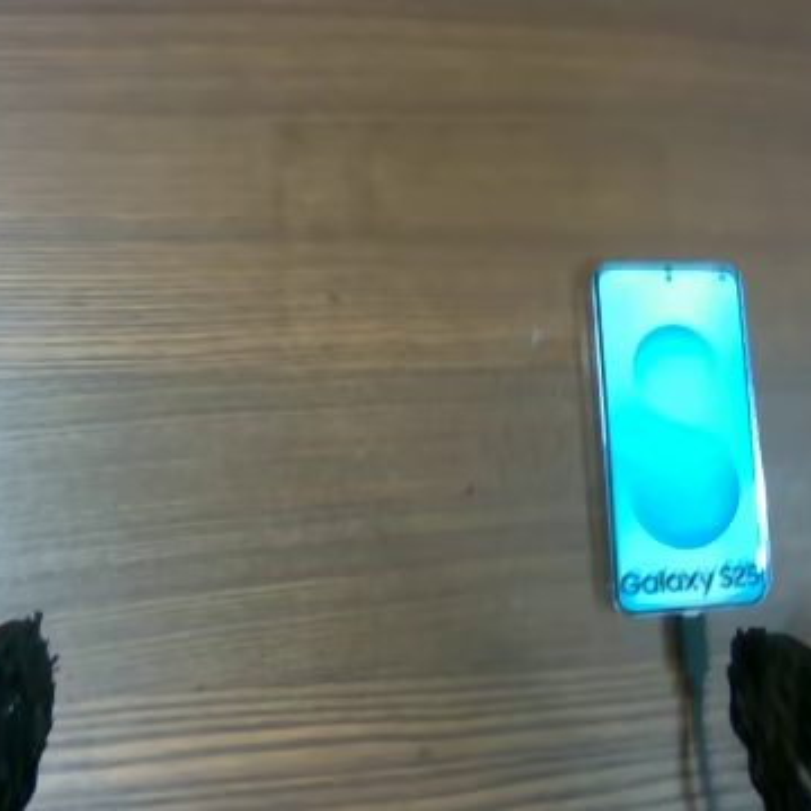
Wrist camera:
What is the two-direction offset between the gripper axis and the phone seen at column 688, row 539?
Right: 11.8 centimeters; down: 11.1 centimeters.
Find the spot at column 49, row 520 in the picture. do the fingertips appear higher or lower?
Lower.
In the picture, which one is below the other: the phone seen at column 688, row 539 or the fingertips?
The fingertips.
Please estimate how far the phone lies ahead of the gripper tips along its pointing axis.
17.8 centimeters.
